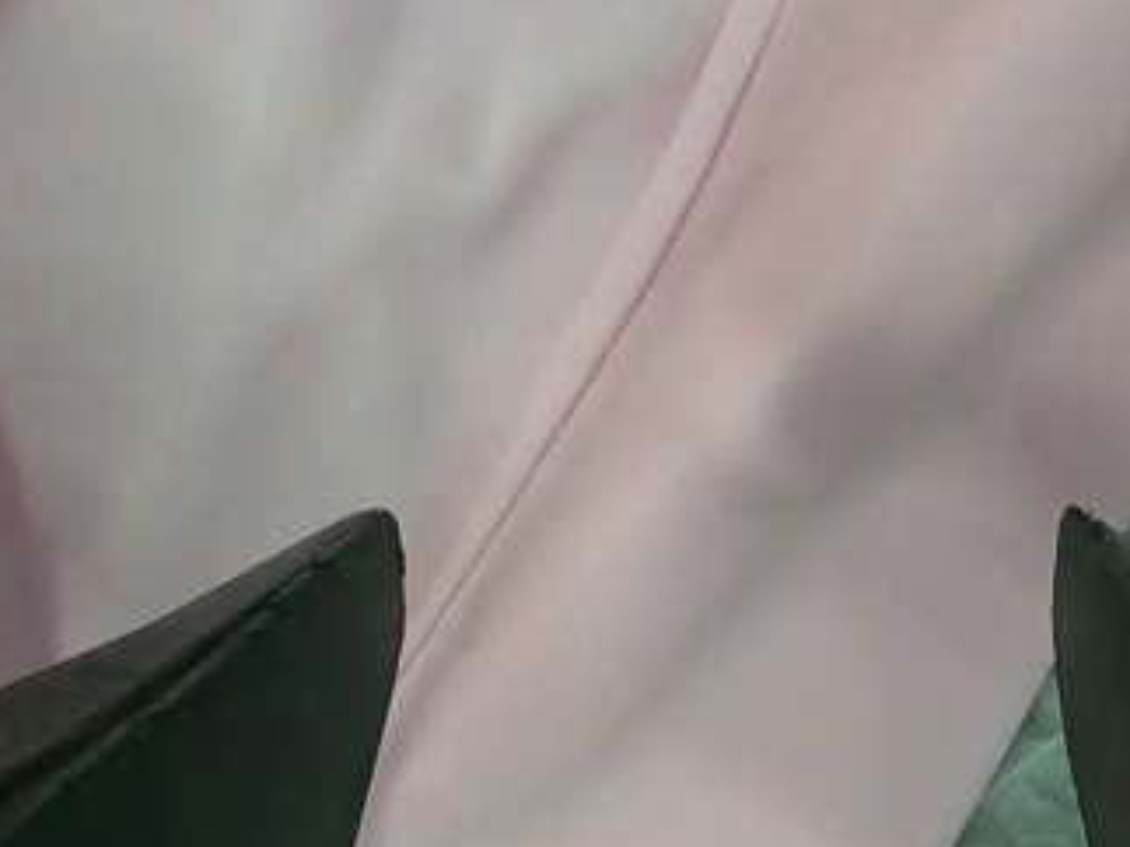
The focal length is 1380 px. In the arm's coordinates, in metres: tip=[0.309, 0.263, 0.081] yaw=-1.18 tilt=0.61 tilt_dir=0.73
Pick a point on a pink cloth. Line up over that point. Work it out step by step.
Pink cloth: pixel (666, 68)
Where the gripper would land: (834, 372)
Error right in the picture ≈ -0.026 m
Error up in the picture ≈ 0.044 m
Picture right, in the arm's axes = (cos(yaw), sin(yaw)) = (cos(-1.18), sin(-1.18)) = (0.381, -0.925)
Picture up, in the arm's axes = (-sin(yaw), cos(yaw)) = (0.925, 0.381)
Move = error right × picture right + error up × picture up = -0.026 × (0.381, -0.925) + 0.044 × (0.925, 0.381) = (0.031, 0.041) m
New position = tip + move = (0.309, 0.263) + (0.031, 0.041) = (0.340, 0.304) m
Length of the move = √(0.031² + 0.041²) = 0.051 m
Lined up to begin with (within 0.02 m)? 0.051 ≥ 0.02, so no
